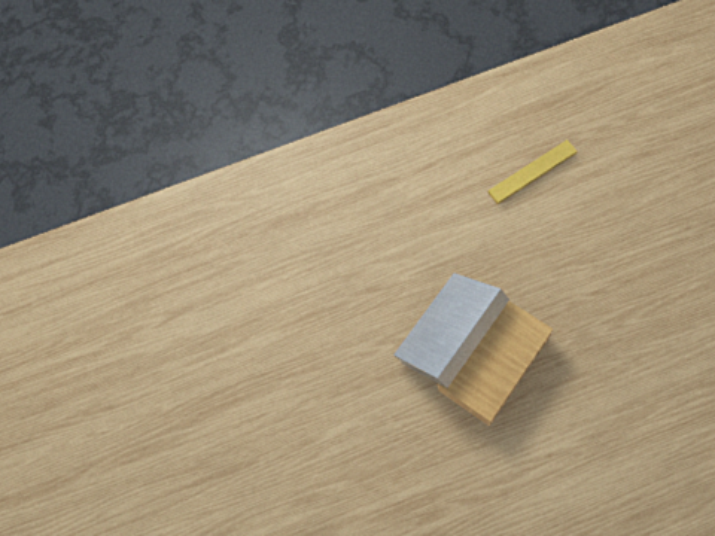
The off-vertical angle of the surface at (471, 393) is 89°.
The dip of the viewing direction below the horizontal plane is 68°.
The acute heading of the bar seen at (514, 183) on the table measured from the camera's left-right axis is 32°.
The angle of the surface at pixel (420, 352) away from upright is 53°.
